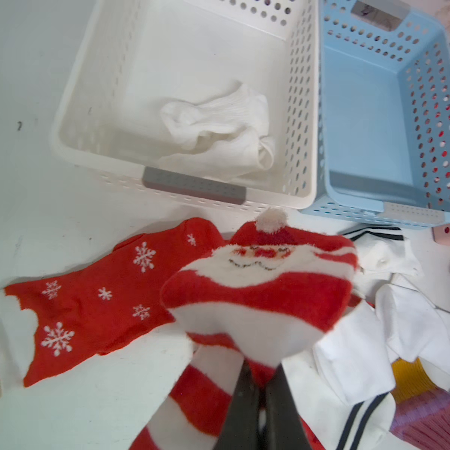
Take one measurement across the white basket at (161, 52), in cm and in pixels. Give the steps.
Physical span ≈ 21.7 cm
Edges: (61, 100), (317, 106)
Apparent span = √((317 - 61)² + (106 - 100)²) = 256 px
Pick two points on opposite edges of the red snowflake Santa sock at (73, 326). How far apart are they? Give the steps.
Physical span ≈ 7.4 cm
Edges: (49, 277), (89, 357)
Apparent span = √((89 - 49)² + (357 - 277)²) = 89 px
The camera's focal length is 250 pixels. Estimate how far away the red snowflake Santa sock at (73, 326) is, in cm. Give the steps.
Depth = focal length × physical span / apparent span = 250 × 7.4 / 89 = 20.8 cm
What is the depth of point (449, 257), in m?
0.37
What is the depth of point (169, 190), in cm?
20.1
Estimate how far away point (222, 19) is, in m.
0.35
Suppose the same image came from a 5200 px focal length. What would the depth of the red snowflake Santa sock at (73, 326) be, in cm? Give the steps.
Depth = focal length × physical span / apparent span = 5200 × 7.4 / 89 = 432.4 cm
